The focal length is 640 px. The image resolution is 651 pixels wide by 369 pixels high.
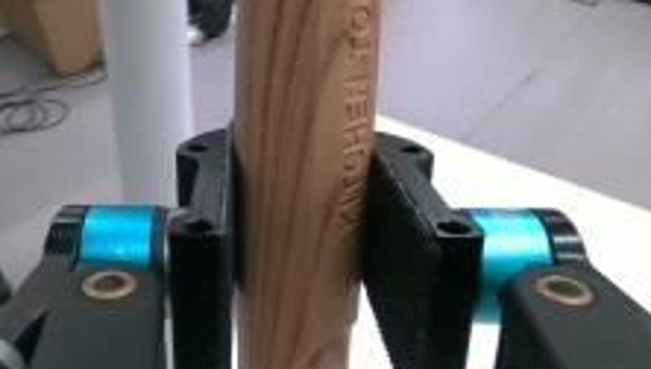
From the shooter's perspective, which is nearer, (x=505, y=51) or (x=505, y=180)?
(x=505, y=180)

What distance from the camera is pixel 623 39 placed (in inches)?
109.43

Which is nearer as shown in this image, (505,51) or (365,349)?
(365,349)

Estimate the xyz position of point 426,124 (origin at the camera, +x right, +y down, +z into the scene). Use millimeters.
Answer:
(318, -196, 2110)

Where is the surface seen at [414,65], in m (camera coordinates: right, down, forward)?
(0.331, -0.453, 2.471)

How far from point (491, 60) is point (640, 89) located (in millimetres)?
516

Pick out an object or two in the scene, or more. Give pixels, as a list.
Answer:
- wooden handle [300,98]

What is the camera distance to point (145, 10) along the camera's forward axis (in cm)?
13.2

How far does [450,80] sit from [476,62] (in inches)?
7.95

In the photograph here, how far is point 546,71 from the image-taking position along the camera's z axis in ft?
8.142

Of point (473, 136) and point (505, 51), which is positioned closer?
point (473, 136)

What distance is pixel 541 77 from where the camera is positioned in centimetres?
244.9

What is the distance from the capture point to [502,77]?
2432 millimetres

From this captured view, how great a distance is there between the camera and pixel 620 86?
7.955 feet

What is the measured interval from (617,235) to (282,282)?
0.637m

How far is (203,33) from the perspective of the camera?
2.513m

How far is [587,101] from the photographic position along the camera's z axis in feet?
7.587
